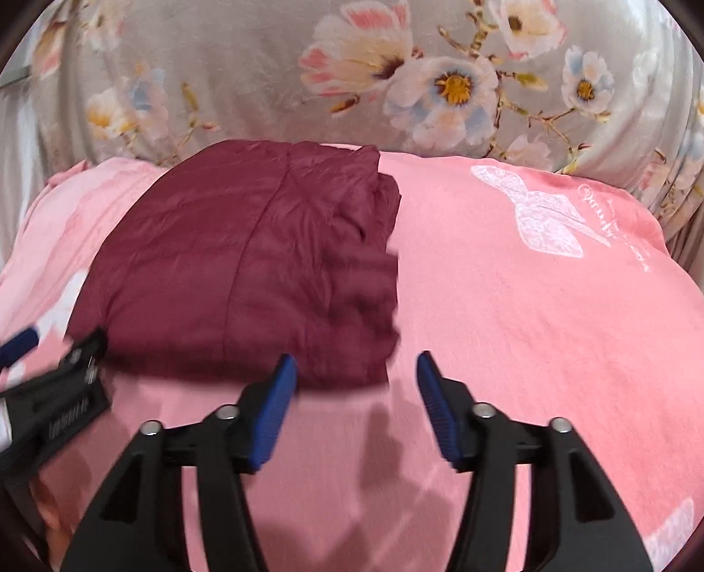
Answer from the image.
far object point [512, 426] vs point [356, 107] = point [356, 107]
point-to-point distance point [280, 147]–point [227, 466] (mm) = 274
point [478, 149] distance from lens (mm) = 460
